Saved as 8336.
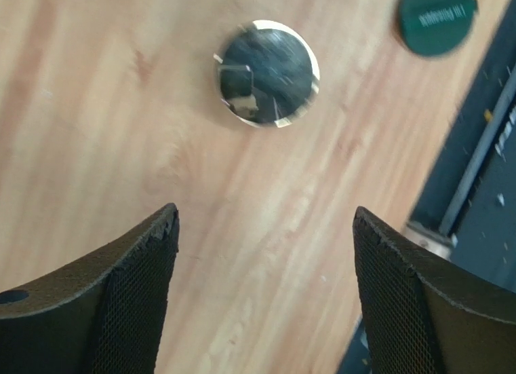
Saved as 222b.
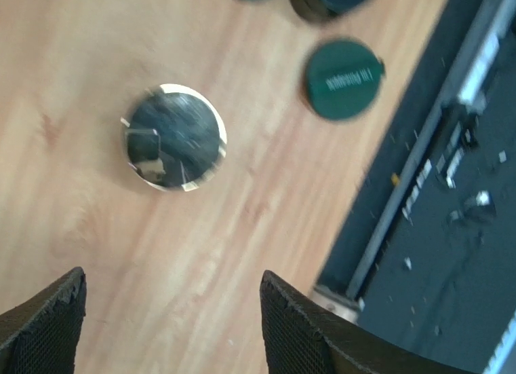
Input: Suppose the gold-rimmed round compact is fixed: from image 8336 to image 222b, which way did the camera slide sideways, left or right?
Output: right
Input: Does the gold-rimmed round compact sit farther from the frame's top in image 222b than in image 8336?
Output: yes
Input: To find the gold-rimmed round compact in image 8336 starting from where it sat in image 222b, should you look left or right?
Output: right
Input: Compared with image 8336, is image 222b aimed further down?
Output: no
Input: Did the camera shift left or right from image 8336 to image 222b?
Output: right
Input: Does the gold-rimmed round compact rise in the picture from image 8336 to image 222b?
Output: no
